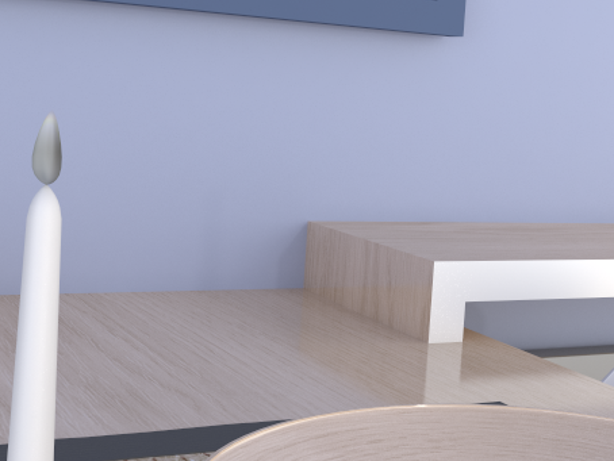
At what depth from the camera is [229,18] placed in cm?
207

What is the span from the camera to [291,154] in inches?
84.5

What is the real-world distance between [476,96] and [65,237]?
81cm

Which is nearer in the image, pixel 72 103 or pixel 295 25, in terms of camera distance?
pixel 72 103

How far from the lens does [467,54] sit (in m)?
2.26

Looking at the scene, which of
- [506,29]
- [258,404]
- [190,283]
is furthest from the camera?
[506,29]

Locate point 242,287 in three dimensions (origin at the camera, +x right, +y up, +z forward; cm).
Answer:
(-11, -10, 214)

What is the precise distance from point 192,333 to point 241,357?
0.52ft

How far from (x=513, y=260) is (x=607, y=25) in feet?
2.60

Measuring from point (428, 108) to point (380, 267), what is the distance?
0.45 m

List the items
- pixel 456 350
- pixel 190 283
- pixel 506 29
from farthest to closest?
pixel 506 29, pixel 190 283, pixel 456 350

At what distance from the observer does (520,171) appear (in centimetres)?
235

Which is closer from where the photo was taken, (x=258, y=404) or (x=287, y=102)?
(x=258, y=404)

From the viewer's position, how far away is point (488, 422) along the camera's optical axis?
3.61ft

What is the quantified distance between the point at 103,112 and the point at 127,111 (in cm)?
4

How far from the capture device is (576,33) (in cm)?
236

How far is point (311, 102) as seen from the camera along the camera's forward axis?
2.15m

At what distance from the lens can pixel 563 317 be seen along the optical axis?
2.44 meters

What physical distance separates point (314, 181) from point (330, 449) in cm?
118

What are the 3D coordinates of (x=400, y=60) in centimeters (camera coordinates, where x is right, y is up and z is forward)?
(17, 32, 221)

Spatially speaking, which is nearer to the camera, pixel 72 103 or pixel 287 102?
pixel 72 103

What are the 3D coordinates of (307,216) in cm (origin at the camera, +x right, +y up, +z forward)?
(0, 2, 218)

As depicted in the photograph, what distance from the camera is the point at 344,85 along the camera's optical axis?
2.17 m
